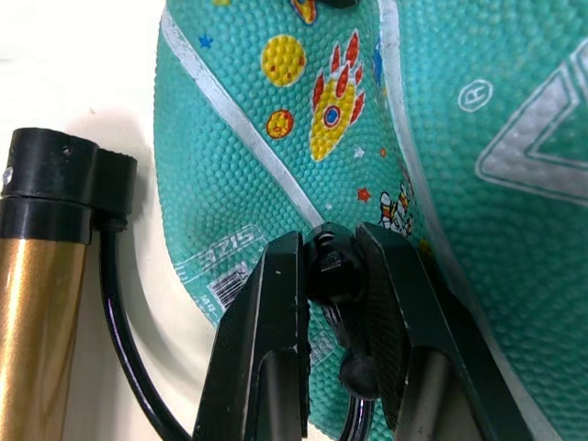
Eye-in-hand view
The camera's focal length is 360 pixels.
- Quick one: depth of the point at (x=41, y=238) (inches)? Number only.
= 5.0
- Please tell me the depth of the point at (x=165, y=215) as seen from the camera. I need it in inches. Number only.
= 4.3
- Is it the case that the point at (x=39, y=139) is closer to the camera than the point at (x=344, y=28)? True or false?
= false
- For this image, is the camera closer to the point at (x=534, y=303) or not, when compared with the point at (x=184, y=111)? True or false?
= true
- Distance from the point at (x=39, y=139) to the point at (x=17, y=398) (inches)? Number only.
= 3.7
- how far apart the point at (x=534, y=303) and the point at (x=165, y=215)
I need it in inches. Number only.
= 3.7
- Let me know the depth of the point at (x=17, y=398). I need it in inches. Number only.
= 5.1
